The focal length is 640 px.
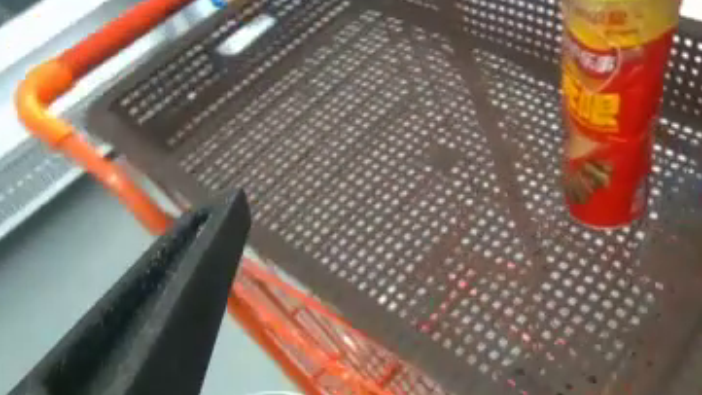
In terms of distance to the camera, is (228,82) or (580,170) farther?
(228,82)

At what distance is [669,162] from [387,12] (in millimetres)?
327

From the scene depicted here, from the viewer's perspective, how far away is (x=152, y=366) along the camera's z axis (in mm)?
90

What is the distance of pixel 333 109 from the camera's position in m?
0.61

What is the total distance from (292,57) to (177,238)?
0.56m

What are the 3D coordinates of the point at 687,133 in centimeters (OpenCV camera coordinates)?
(27.1, -5.3, 48.4)

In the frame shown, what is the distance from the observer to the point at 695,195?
1.467 feet

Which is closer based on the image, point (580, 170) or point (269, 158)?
point (580, 170)

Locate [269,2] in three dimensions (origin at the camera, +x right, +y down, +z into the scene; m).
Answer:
(-0.074, -0.183, 0.635)

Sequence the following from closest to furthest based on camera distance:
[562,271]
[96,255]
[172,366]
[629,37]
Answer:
[172,366], [629,37], [562,271], [96,255]

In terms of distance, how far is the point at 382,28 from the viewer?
64.8 centimetres

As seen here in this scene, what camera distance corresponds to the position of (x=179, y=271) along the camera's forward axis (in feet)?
0.34

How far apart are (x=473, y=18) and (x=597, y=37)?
0.29m

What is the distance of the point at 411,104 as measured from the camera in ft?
1.92

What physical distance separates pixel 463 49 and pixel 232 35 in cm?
21.4

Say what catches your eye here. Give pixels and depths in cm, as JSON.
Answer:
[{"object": "basket", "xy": [349, 146], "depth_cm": 57.7}, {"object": "can", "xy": [619, 69], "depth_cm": 33.5}]

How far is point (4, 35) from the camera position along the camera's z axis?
1.42 meters

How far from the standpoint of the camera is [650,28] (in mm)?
316
